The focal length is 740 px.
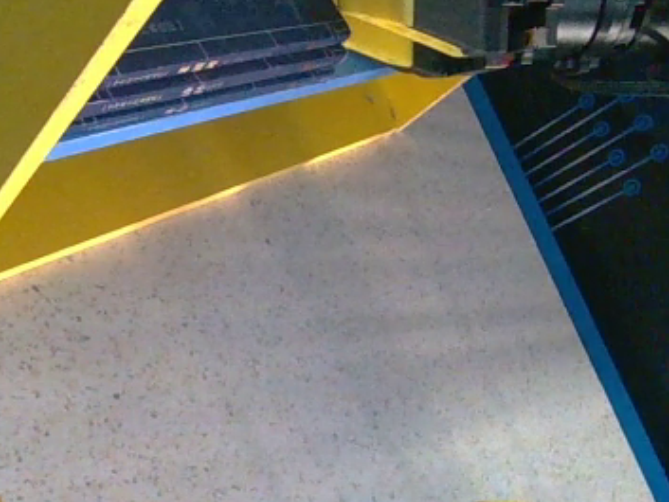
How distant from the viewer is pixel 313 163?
0.618 m

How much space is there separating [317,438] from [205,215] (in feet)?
0.550

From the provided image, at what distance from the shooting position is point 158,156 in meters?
0.485

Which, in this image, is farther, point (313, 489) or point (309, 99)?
point (309, 99)

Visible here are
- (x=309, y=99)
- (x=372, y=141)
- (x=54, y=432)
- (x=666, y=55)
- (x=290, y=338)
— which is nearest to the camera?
(x=54, y=432)

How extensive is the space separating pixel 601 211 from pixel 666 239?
2.85 inches

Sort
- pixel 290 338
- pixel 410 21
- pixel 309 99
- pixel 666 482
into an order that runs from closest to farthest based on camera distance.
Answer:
pixel 410 21 < pixel 290 338 < pixel 309 99 < pixel 666 482

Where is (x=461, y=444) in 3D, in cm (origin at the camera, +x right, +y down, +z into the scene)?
(9.5, 14.8, 58.0)

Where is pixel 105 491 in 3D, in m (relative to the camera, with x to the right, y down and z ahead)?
(-0.117, 0.123, 0.362)

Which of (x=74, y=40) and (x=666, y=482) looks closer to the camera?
(x=74, y=40)

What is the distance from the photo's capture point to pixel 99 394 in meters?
0.386

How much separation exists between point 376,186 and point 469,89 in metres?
0.310

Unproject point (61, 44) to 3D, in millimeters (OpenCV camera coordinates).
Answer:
(-86, -65, 223)

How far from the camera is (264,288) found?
0.510 metres

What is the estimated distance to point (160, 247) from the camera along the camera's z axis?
463 mm

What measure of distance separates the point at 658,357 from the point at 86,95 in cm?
72.0

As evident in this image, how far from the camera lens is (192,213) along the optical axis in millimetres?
496

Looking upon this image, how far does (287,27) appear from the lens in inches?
13.78

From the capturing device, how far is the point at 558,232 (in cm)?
88.1

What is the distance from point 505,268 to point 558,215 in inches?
6.38

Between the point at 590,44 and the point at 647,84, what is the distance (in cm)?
4.6

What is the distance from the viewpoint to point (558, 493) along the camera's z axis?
25.09 inches

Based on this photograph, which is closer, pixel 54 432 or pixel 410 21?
pixel 410 21
